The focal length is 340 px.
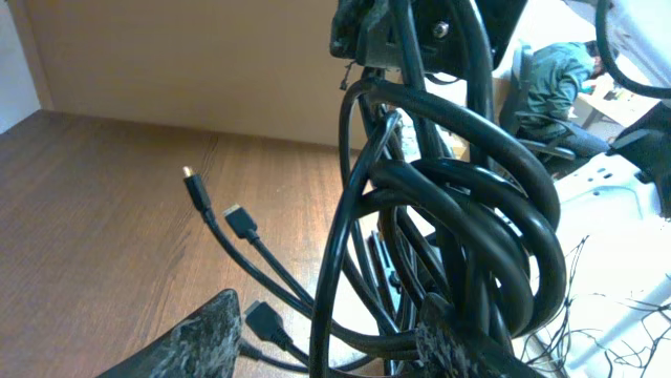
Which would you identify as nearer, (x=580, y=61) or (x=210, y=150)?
(x=210, y=150)

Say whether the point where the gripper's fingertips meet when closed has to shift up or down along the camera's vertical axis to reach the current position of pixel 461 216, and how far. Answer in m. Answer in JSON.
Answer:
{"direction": "up", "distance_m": 0.027}

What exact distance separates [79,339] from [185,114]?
1.896ft

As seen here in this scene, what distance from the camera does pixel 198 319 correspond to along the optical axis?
2.87 inches

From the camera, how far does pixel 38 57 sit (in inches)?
29.16

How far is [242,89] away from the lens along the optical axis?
2.701 feet

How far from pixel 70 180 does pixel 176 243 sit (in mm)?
262

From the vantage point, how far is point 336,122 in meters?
0.896

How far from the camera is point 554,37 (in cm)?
223.4

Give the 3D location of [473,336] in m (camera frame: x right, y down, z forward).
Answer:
(0.028, 0.030, 0.068)

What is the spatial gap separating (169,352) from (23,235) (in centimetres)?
61.9

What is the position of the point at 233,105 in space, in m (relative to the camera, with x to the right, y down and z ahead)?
(-0.255, -0.209, 0.843)

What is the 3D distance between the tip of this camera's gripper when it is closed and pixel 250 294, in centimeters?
43.8

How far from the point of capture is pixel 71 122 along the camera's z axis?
77.3cm

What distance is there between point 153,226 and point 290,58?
1.562ft

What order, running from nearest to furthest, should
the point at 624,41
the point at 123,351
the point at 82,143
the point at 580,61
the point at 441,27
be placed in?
the point at 441,27, the point at 624,41, the point at 123,351, the point at 82,143, the point at 580,61

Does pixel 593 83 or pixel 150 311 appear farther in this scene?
pixel 593 83

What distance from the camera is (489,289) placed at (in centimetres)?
8.2

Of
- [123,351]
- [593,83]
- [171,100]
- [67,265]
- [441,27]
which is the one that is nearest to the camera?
[441,27]

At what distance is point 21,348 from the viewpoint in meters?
0.381

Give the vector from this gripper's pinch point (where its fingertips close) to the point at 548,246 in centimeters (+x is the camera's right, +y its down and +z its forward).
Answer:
(5.0, -2.1, -1.7)

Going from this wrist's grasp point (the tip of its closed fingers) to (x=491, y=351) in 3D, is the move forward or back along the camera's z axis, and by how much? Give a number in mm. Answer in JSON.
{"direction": "back", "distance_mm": 32}

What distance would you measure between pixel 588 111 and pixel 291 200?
273.8 centimetres

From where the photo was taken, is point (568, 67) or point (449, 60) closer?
point (449, 60)

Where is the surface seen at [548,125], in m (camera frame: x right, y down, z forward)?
(1.430, -0.432, 2.270)

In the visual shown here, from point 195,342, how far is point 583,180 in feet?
1.367

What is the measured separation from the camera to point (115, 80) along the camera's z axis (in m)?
0.782
